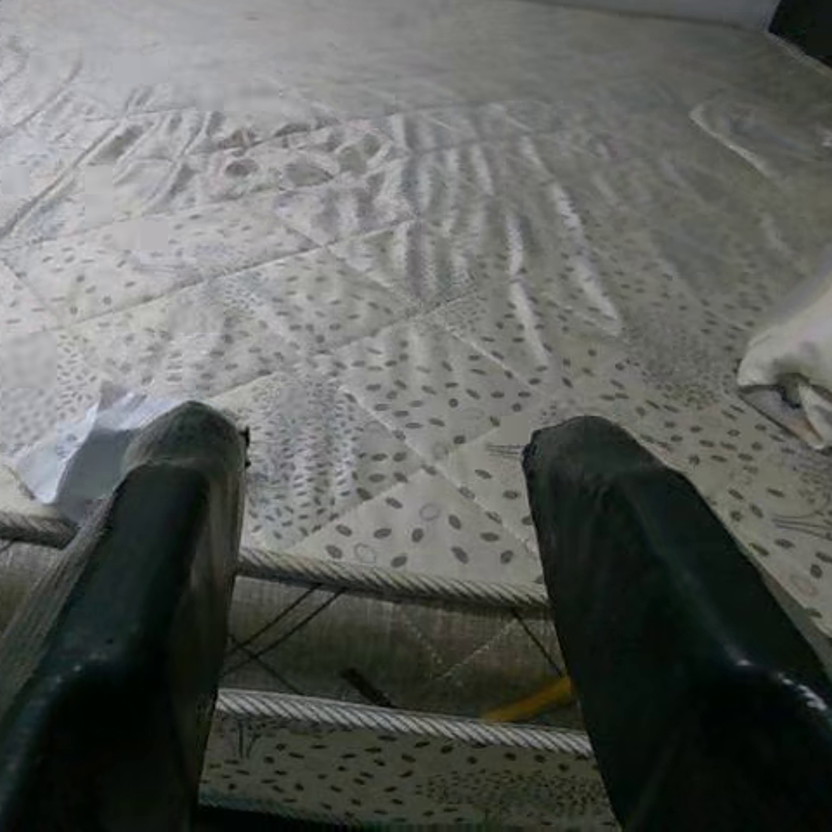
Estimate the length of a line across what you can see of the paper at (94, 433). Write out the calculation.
True size ≈ 5.8 cm
Endpoints: (40, 501), (129, 390)
Apparent size = √((129 − 40)² + (501 − 390)²) = 142 px
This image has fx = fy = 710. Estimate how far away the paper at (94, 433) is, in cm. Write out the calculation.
Depth = focal length × true size ÷ apparent size = 710 × 5.8 ÷ 142 = 29.0 cm
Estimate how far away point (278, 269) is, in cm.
48.0
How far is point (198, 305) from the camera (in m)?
0.439
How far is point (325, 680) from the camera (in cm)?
31.3
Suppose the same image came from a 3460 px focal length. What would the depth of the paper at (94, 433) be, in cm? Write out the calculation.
Depth = focal length × true size ÷ apparent size = 3460 × 5.8 ÷ 142 = 141.3 cm
